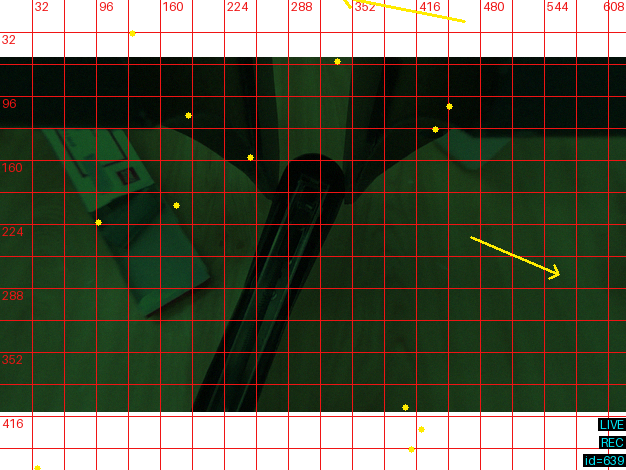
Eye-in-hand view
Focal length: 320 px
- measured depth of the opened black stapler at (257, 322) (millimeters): 121
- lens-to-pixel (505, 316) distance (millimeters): 197
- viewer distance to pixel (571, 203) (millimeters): 240
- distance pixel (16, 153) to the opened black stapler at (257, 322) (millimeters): 203
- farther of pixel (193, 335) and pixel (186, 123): pixel (193, 335)
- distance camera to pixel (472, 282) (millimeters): 203
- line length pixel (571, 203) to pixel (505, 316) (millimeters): 116
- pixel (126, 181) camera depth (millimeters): 187
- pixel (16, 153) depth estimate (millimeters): 201
